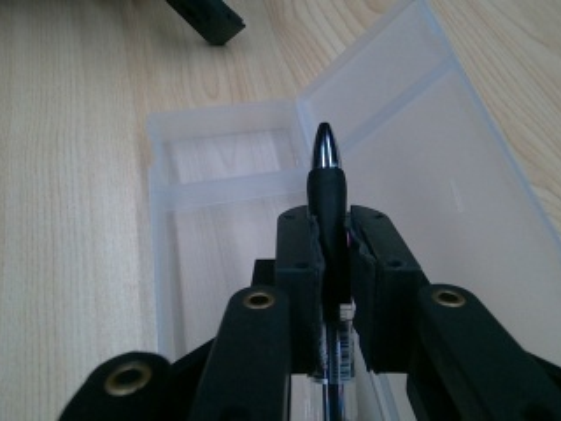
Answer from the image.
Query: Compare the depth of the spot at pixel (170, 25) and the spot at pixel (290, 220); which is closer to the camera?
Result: the spot at pixel (290, 220)
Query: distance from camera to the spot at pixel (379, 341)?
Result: 76 mm
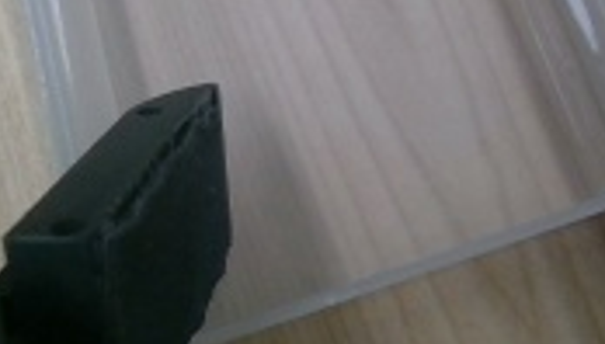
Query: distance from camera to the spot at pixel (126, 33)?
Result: 117 mm
